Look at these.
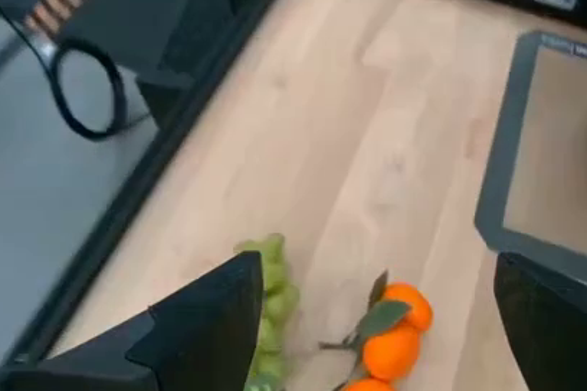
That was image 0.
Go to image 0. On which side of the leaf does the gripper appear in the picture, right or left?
left
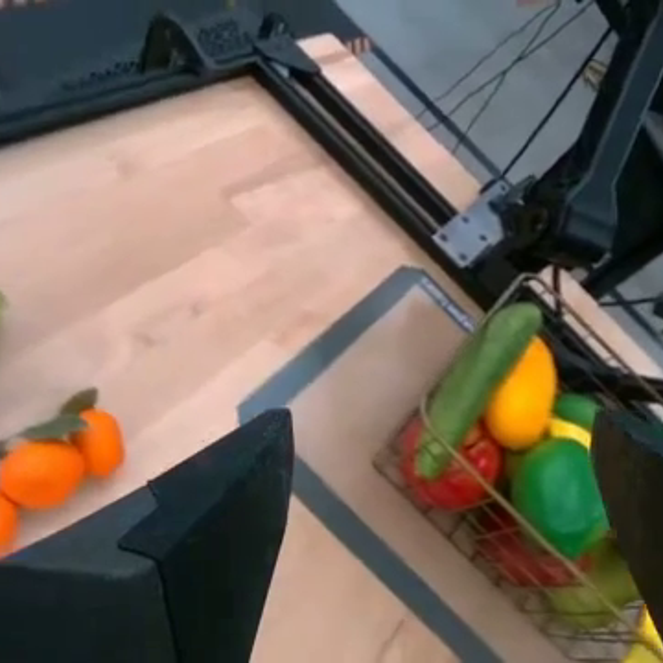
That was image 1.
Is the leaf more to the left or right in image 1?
left
